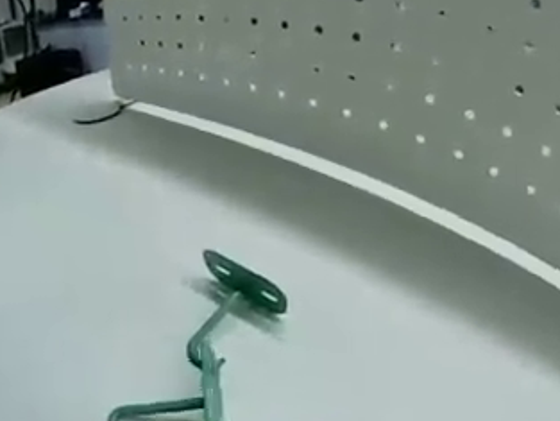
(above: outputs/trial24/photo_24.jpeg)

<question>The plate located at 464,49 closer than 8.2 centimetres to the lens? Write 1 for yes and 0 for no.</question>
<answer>0</answer>
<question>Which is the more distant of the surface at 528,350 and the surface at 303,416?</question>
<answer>surface at 528,350</answer>
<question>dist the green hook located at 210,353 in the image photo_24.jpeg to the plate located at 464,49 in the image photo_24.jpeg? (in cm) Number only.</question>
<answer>20.2</answer>
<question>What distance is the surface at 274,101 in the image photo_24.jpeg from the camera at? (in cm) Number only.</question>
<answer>27.2</answer>
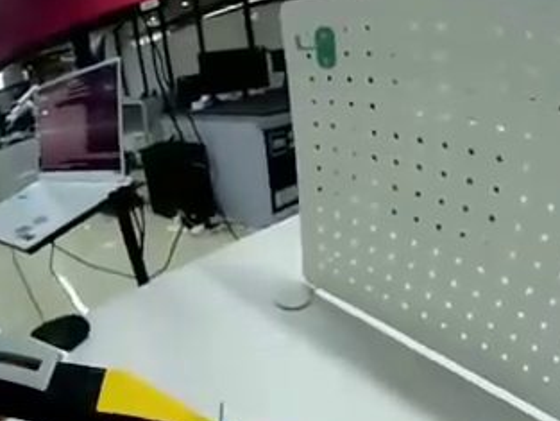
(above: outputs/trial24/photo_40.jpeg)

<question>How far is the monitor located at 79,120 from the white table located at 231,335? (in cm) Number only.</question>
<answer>56.8</answer>
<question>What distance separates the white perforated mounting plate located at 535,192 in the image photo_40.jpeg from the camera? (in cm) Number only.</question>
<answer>25.2</answer>
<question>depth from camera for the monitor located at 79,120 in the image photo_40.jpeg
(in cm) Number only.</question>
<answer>70.5</answer>
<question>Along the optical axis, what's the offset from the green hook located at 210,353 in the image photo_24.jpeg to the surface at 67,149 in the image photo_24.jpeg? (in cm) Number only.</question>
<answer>15.4</answer>
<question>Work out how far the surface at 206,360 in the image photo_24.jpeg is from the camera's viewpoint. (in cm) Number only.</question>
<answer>13.2</answer>
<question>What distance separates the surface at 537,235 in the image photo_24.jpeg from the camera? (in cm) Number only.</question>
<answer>19.7</answer>
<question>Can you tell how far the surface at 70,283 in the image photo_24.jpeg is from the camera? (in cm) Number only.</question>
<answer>16.4</answer>
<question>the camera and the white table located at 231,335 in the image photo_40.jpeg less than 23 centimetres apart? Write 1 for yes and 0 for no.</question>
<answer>0</answer>
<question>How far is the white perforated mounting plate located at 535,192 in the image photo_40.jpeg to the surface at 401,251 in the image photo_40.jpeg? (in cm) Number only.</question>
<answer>16.2</answer>
